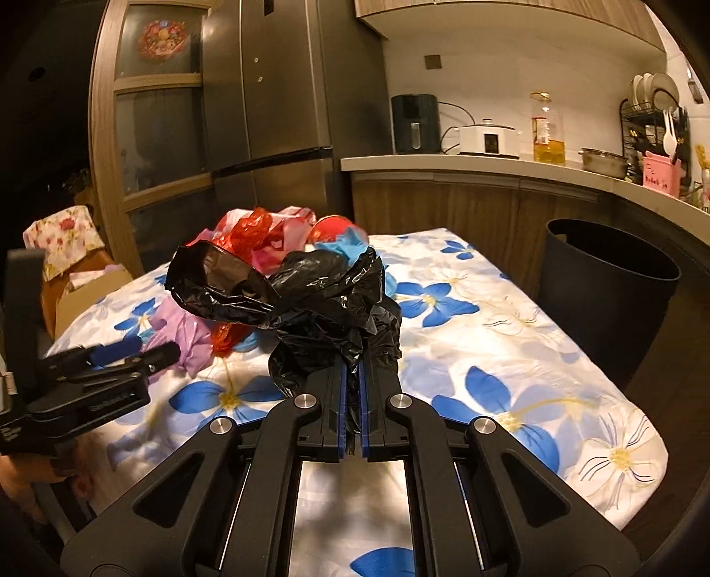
Query: Which is the closer of the two, point (176, 132) or point (490, 160)? Format: JSON
Result: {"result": "point (490, 160)"}
Query: How far back from the lens is point (571, 214) in cm? Roughly is fine. Format: JSON
Result: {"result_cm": 64}
Query: Tell me which of point (388, 355) and point (135, 319) is more distant from the lens. Format: JSON
Result: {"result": "point (135, 319)"}
Query: If you measured straight from point (490, 160) to point (571, 214) with a ruler, what would you get in cm? Roughly is fine. Format: JSON
Result: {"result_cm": 33}
Query: I need to know if point (189, 96) is closer than 60 cm to the camera. Format: JSON
Result: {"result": false}
Query: What's the depth to point (542, 136) in cm? Roughly is fine. Format: JSON
Result: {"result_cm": 79}
Query: Estimate how far point (542, 136) lies from point (189, 96) in the physical scene. Answer in cm. Roughly is fine. Format: JSON
Result: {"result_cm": 173}
